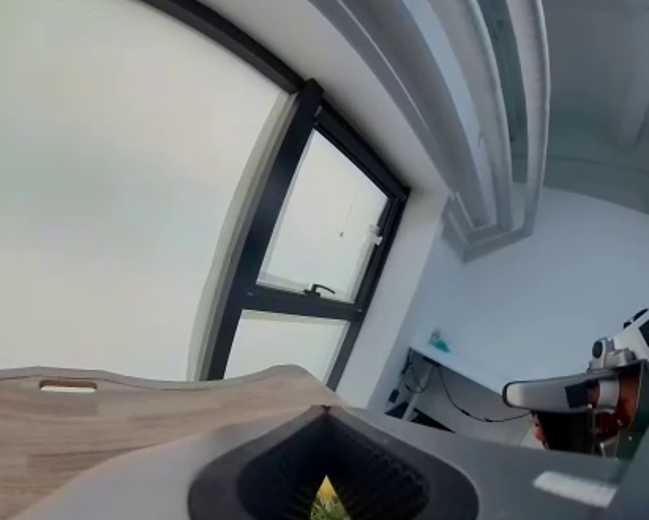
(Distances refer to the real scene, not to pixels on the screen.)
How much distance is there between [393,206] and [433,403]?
70.94 inches

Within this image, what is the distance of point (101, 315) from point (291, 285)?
804 millimetres

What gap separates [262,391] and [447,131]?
58.90 inches

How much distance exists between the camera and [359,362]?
1478 mm

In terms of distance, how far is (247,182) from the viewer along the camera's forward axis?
89.0cm

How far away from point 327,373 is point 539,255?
2061mm

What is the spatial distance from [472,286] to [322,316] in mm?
1553

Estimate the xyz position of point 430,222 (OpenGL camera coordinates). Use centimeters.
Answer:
(65.7, 24.6, -142.7)

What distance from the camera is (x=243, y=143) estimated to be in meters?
0.851

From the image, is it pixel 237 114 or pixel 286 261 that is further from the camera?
pixel 286 261

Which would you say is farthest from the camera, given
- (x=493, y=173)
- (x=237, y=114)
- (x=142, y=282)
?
(x=493, y=173)

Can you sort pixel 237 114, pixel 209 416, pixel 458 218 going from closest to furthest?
1. pixel 209 416
2. pixel 237 114
3. pixel 458 218

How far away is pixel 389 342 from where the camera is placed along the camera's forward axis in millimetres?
1396

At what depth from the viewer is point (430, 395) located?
1898mm

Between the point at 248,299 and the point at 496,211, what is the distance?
199.9 centimetres

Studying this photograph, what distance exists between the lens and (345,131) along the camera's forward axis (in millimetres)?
1071

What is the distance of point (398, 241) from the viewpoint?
1.529m

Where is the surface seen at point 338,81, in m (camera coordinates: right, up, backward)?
(0.057, 0.702, -0.838)

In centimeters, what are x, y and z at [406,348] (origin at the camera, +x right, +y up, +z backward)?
(61.1, -64.3, -162.5)

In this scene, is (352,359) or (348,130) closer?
(348,130)

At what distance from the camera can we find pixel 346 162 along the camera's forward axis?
1.224 m

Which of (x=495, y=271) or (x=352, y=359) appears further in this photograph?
(x=495, y=271)

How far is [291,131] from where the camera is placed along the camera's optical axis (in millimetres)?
859
